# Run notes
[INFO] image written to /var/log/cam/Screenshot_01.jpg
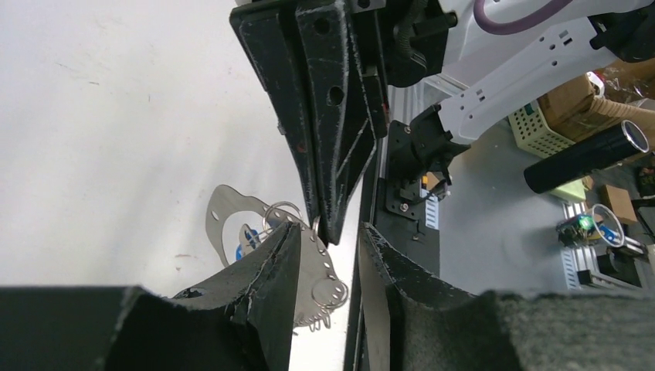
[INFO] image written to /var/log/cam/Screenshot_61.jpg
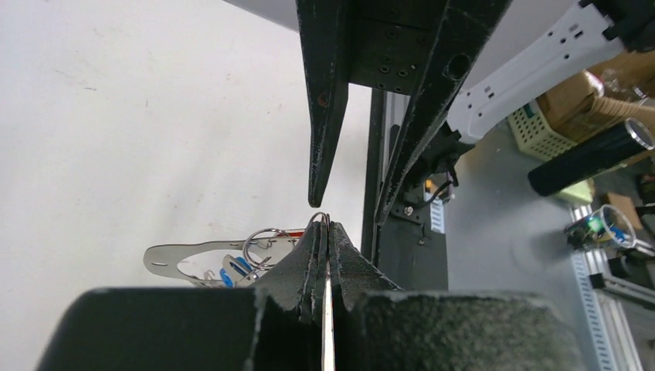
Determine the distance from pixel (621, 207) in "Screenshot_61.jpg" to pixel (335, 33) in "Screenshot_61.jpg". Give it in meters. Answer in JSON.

{"estimate_m": 3.408}

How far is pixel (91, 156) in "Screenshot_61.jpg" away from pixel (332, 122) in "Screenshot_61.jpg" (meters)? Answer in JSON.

{"estimate_m": 0.381}

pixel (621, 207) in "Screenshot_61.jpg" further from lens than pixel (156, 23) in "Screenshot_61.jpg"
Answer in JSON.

{"estimate": true}

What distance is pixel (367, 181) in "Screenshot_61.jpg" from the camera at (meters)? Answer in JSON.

{"estimate_m": 0.560}

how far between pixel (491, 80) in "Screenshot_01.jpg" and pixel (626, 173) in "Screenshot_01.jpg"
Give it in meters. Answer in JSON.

{"estimate_m": 3.457}

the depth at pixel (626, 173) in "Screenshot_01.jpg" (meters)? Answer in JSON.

{"estimate_m": 2.935}

